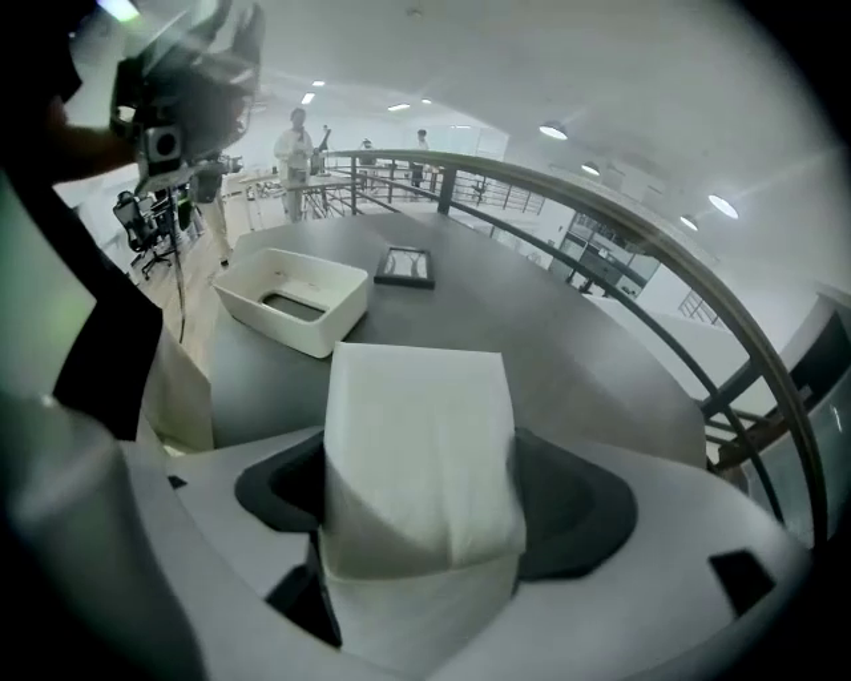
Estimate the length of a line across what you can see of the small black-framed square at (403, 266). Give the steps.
True span ≈ 10.9 cm
Edges: (379, 264), (431, 269)
Apparent span = √((431 − 379)² + (269 − 264)²) = 52 px
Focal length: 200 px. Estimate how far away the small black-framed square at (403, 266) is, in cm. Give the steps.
Distance from the camera = focal length × true span ÷ apparent span = 200 × 10.9 ÷ 52 = 41.9 cm
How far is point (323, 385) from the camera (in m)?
0.22
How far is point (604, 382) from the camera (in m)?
0.29
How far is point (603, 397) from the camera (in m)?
0.27
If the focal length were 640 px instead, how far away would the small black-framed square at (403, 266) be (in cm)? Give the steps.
Distance from the camera = focal length × true span ÷ apparent span = 640 × 10.9 ÷ 52 = 134.2 cm
